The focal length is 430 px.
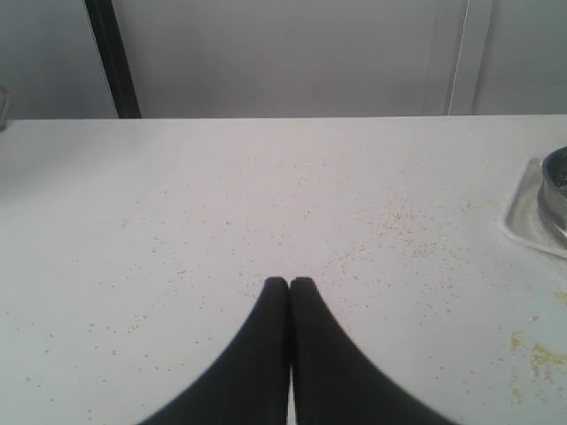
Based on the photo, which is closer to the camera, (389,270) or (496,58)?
(389,270)

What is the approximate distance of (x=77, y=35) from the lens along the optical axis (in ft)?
2.86

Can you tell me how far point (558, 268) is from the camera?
1.339 ft

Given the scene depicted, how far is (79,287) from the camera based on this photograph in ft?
1.38

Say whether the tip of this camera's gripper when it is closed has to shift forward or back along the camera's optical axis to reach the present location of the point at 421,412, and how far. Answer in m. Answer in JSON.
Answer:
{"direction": "back", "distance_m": 0.058}

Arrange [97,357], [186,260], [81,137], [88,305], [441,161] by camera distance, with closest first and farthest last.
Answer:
[97,357], [88,305], [186,260], [441,161], [81,137]

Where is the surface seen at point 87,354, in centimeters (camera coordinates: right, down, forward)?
(-15.7, 13.1, 35.6)

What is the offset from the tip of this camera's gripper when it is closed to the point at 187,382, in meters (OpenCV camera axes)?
(-0.073, 0.111, 0.212)

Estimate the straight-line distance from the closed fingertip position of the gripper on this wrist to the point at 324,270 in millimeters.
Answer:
307

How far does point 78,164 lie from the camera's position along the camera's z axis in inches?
24.31

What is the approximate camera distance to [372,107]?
94.1 centimetres

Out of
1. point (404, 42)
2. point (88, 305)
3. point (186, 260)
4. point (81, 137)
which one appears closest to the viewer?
point (88, 305)

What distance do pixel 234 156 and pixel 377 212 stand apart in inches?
8.92

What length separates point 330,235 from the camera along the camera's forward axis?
1.521 ft

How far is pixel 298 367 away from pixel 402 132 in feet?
1.99

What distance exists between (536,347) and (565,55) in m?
0.75

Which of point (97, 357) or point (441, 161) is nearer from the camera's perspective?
point (97, 357)

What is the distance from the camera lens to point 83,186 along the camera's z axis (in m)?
0.57

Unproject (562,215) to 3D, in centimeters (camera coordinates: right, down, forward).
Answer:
(25.9, 2.1, 40.8)

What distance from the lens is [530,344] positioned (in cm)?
34.3

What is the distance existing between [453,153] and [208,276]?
369 millimetres

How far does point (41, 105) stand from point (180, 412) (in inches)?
41.10

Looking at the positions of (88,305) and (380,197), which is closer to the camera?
(88,305)

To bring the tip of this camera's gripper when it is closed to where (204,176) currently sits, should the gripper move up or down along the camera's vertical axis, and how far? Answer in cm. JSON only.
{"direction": "up", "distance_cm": 5.3}

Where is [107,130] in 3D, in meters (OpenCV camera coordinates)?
(-0.279, -0.100, 0.703)

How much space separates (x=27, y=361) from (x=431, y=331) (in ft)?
1.07

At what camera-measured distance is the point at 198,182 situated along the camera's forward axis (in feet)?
1.85
